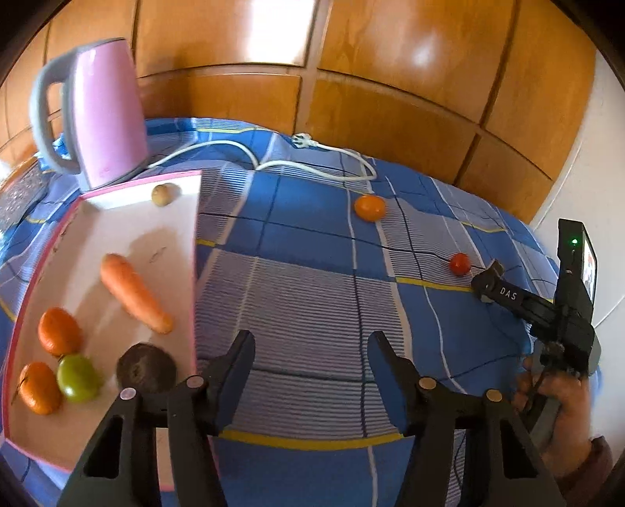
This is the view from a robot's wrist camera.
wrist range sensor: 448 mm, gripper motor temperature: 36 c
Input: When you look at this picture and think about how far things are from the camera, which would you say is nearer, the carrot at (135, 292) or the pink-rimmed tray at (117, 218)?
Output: The carrot is closest.
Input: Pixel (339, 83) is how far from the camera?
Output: Looks like 34.4cm.
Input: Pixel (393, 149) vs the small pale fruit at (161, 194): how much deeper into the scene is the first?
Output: Roughly 21.3cm.
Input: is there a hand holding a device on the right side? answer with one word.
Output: yes
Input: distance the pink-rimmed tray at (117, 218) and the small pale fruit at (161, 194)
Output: The distance is about 6.7cm.
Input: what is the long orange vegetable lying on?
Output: the pink-rimmed tray
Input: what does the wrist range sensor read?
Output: 448 mm
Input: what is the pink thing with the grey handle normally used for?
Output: it's a kettle, normally used for boiling water.
